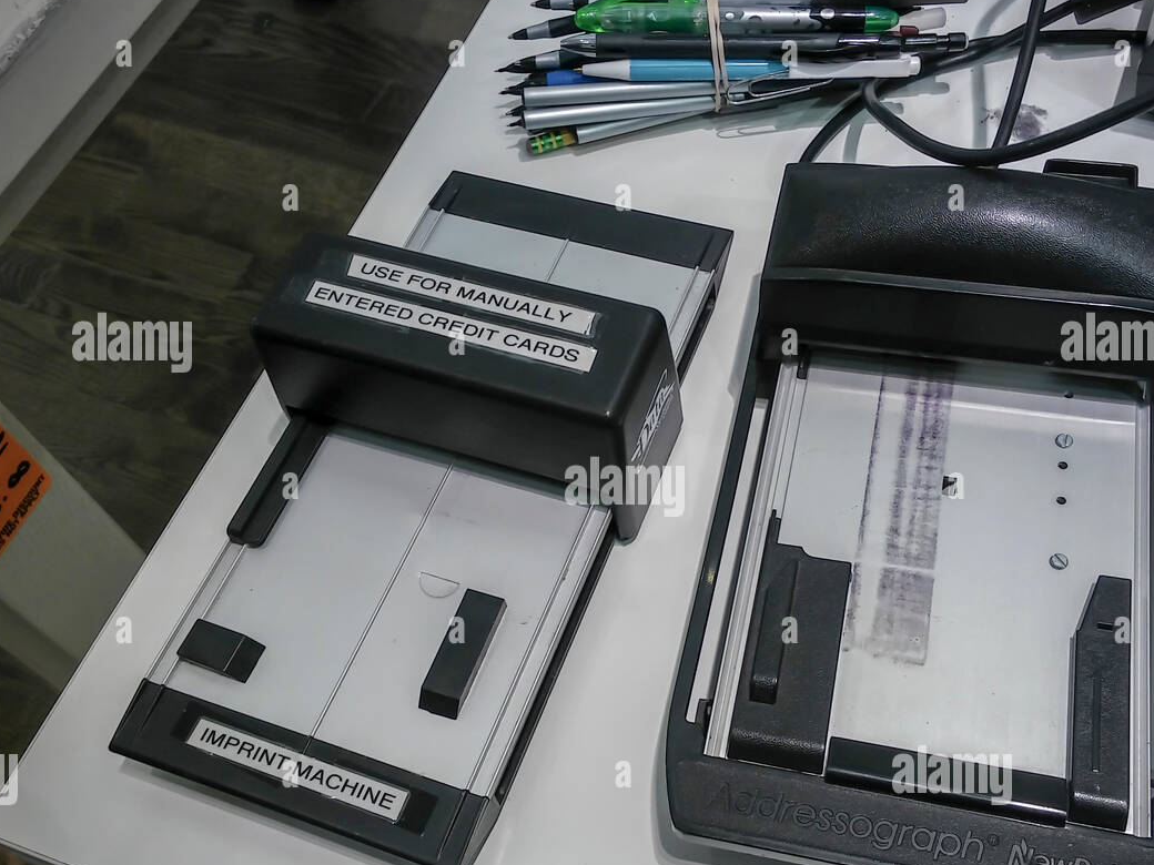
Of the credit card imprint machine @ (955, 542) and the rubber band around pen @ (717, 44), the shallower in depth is the credit card imprint machine.
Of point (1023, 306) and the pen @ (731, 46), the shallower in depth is point (1023, 306).
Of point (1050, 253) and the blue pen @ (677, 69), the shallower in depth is point (1050, 253).
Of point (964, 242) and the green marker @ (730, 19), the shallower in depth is point (964, 242).
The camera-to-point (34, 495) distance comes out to 609 millimeters.
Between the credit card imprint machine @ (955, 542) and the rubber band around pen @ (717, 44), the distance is 217 millimeters.
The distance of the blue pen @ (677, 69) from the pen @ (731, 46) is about 22 millimeters.
